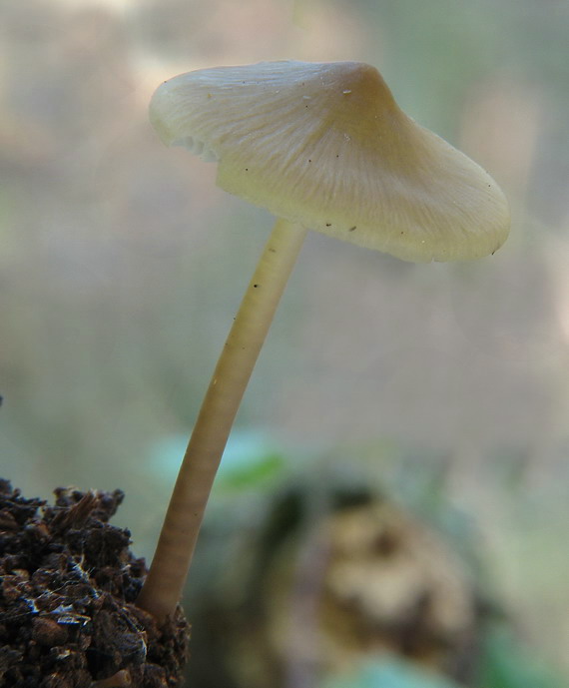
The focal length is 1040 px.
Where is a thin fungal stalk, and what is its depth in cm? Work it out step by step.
Position in the image: (218, 420)
Opposite edges: (152, 612), (286, 223)
Span in the image = sqrt((286 - 152)**2 + (612 - 223)**2) = 411 px
True span ~ 4.3 cm
Depth = focal length * true span / span in the image = 1040 * 4.3 / 411 = 10.9 cm
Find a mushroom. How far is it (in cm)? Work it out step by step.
Position in the image: (320, 189)
Opposite edges: (141, 604), (372, 69)
Span in the image = sqrt((372 - 141)**2 + (604 - 69)**2) = 583 px
True span ~ 5.8 cm
Depth = focal length * true span / span in the image = 1040 * 5.8 / 583 = 10.3 cm
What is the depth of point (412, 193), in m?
0.102
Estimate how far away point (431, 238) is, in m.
0.100
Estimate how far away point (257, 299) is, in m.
0.110
